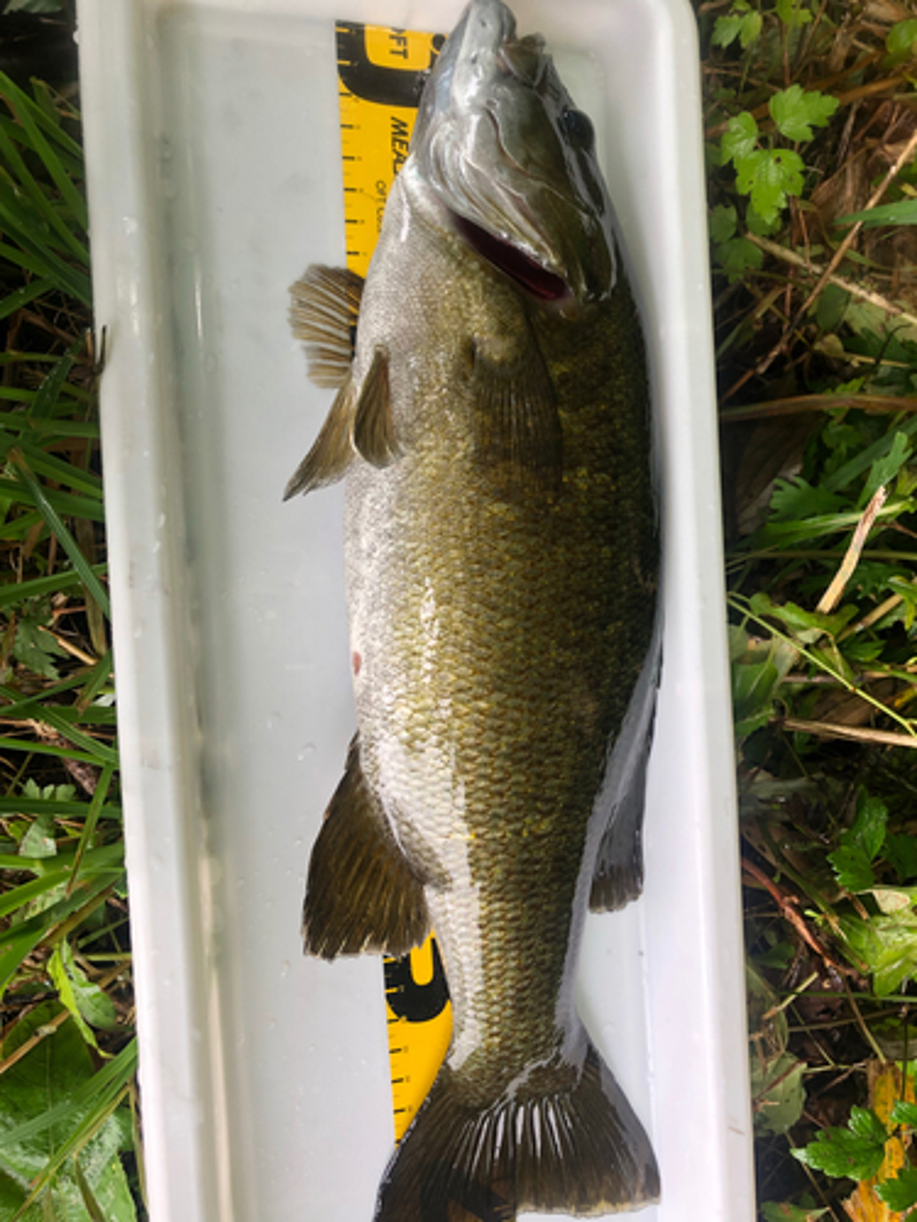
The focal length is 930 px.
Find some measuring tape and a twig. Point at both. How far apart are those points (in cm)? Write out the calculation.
Measuring tape: at (365, 208), depth ≈ 40.8 cm
Twig: at (852, 556), depth ≈ 41.3 cm
Difference across the image ≈ 26.4 cm
Depth difference = 41.3 - 40.8 = 0.5 cm
Distance = sqrt(difference across the image^2 + depth difference^2) = sqrt(26.4^2 + 0.5^2) = 26.4 cm
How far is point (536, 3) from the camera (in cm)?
40.2
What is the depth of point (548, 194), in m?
0.330
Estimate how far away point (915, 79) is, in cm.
44.8
